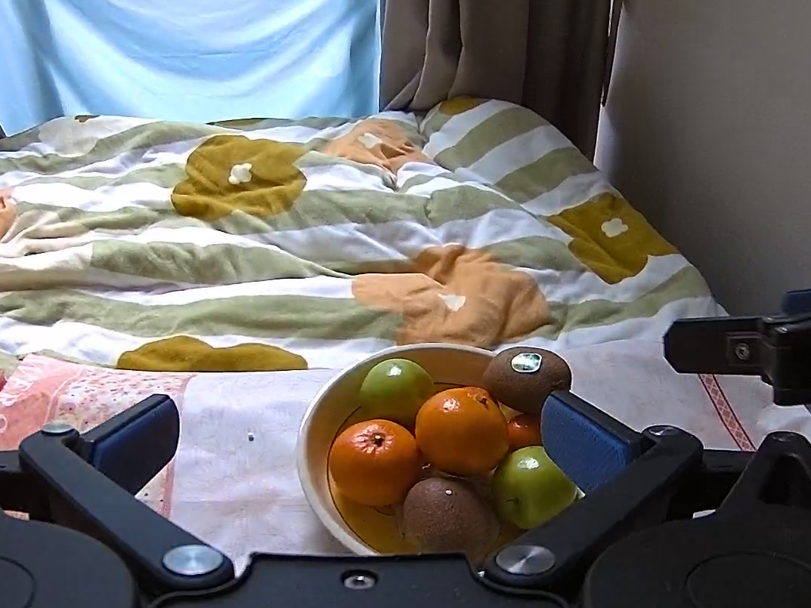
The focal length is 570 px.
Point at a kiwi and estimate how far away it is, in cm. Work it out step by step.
Pixel: (521, 374)
Edges: (514, 409), (540, 348)
Size in the image = sqrt((540 - 514)**2 + (409 - 348)**2) = 66 px
Real size ~ 4.7 cm
Distance from the camera = focal length * real size / size in the image = 570 * 4.7 / 66 = 40.6 cm
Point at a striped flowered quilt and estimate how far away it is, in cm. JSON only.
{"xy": [113, 242], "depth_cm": 87.7}
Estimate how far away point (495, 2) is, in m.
1.183
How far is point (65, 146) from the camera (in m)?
1.187
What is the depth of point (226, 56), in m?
1.459
